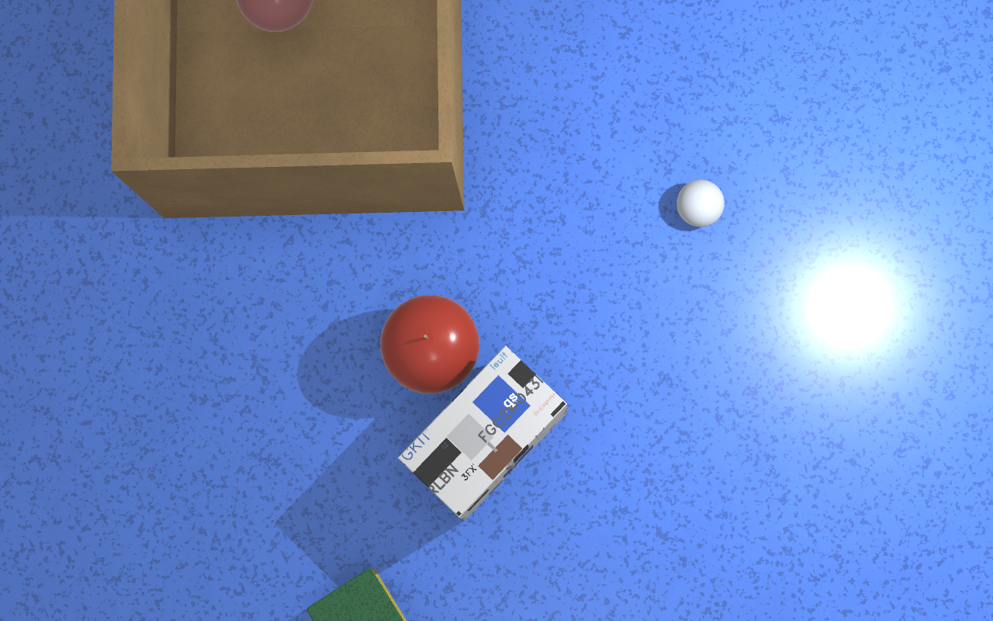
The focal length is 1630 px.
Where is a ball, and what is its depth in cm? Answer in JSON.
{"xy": [700, 202], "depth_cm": 135.4}
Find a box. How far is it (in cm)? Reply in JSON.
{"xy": [484, 433], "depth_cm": 128.8}
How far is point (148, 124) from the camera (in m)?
1.323
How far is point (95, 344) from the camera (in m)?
1.395
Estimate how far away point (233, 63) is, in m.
1.426
